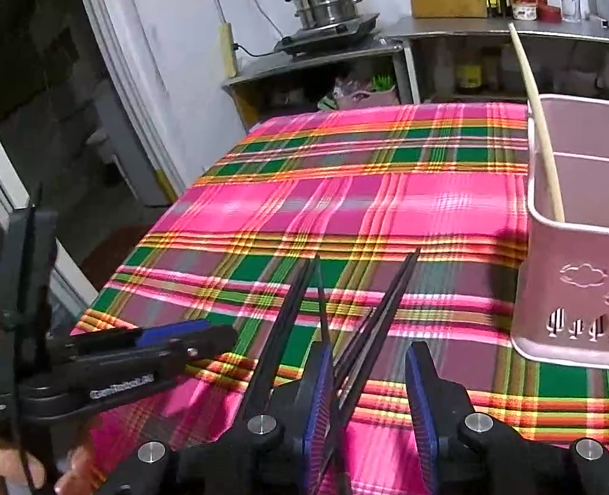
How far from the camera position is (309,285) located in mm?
320

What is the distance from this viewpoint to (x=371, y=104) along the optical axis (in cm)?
123.5

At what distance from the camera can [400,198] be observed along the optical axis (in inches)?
14.65

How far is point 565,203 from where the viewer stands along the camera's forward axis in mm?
166

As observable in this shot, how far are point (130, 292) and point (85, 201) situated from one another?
10.412 ft

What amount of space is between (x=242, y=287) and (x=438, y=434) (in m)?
0.288

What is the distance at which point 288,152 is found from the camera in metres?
0.555

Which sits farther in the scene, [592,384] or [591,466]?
[592,384]

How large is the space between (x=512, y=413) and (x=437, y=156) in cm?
31.7

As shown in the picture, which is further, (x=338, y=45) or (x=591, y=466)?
(x=338, y=45)

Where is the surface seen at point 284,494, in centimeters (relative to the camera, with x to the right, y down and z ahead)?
(-0.6, 4.9, 6.2)

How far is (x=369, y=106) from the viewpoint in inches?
48.84

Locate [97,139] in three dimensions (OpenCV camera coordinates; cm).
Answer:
(-155.2, -78.6, 232.0)

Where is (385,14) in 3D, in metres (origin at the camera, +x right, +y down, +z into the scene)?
(0.317, -1.046, 1.380)

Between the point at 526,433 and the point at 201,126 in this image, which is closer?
the point at 526,433

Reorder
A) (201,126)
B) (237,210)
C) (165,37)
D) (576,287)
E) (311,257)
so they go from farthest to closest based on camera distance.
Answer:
1. (201,126)
2. (165,37)
3. (237,210)
4. (311,257)
5. (576,287)

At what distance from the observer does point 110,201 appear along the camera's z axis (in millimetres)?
2765

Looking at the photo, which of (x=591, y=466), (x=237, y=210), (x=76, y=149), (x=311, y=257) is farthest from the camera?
(x=76, y=149)

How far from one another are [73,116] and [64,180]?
1.857ft

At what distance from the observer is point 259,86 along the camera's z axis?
4.931 ft

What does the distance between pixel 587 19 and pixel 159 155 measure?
1.830 m

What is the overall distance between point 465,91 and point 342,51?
1.863ft

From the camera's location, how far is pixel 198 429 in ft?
0.804
